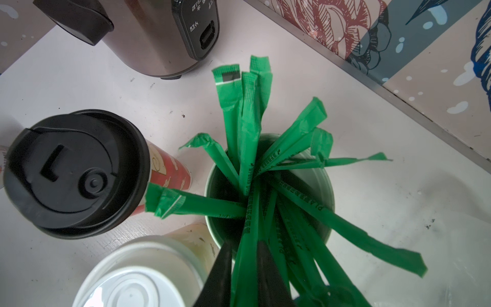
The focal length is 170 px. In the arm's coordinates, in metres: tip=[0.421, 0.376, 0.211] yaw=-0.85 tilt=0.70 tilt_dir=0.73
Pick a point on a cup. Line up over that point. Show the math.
Cup: pixel (154, 273)
Going straight down, the gripper lands at: (245, 249)
Error right in the image ≈ -0.055 m
Error up in the image ≈ -0.016 m
Image right, in the arm's axes = (cos(yaw), sin(yaw)) = (cos(-0.85), sin(-0.85)) = (0.660, -0.751)
Image up, in the arm's axes = (-sin(yaw), cos(yaw)) = (0.751, 0.660)
Move = error right * image right + error up * image up = -0.055 * (0.660, -0.751) + (-0.016) * (0.751, 0.660) = (-0.048, 0.031) m
Target = tip + move = (0.421, 0.376) + (-0.048, 0.031) = (0.373, 0.407) m
Length of the move = sqrt((-0.048)^2 + 0.031^2) = 0.057 m
Lined up already (within 0.02 m)? 0.057 >= 0.02, so no
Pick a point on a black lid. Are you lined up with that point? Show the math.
Black lid: pixel (77, 170)
Going straight down, the gripper lands at: (245, 249)
Error right in the image ≈ -0.113 m
Error up in the image ≈ 0.042 m
Image right, in the arm's axes = (cos(yaw), sin(yaw)) = (cos(-0.85), sin(-0.85)) = (0.660, -0.751)
Image up, in the arm's axes = (-sin(yaw), cos(yaw)) = (0.751, 0.660)
Move = error right * image right + error up * image up = -0.113 * (0.660, -0.751) + 0.042 * (0.751, 0.660) = (-0.043, 0.113) m
Target = tip + move = (0.421, 0.376) + (-0.043, 0.113) = (0.378, 0.489) m
Length of the move = sqrt((-0.043)^2 + 0.113^2) = 0.121 m
Lined up (within 0.02 m)? 0.121 >= 0.02, so no
